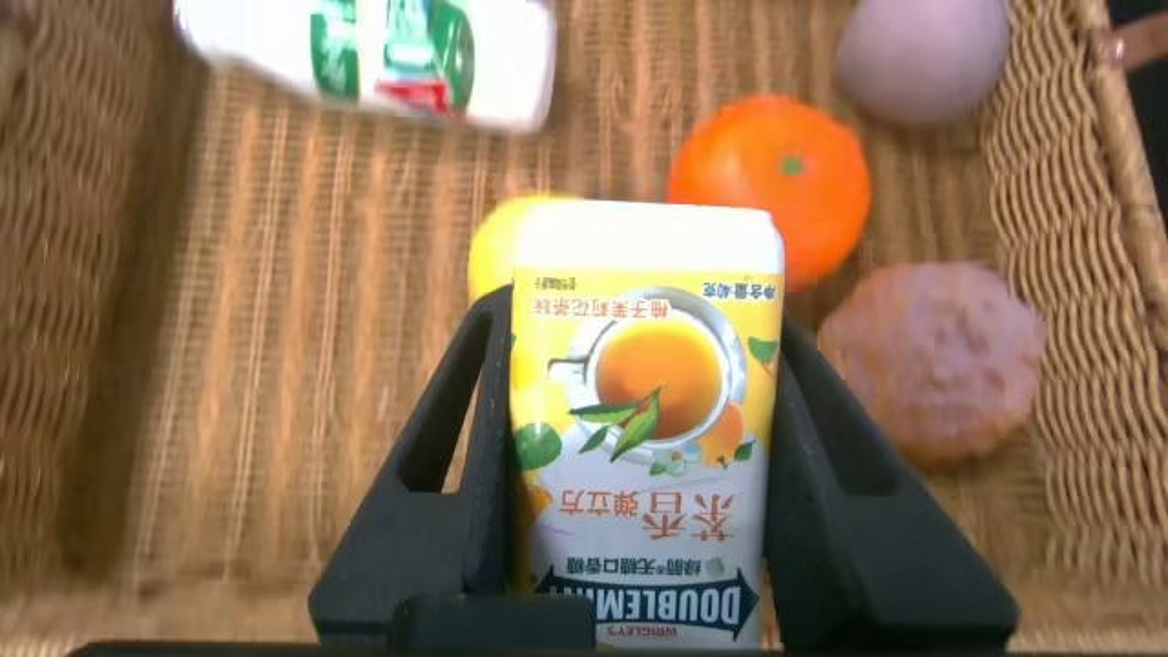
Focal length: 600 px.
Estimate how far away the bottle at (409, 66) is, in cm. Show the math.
Actual span ≈ 11.8 cm
Endpoints: (249, 66), (553, 66)
Span in the image = 553 − 249 = 304 px
Depth = focal length × actual span / span in the image = 600 × 11.8 / 304 = 23.3 cm
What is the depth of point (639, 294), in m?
0.098
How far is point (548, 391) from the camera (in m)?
0.099
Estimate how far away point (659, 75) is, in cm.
28.2
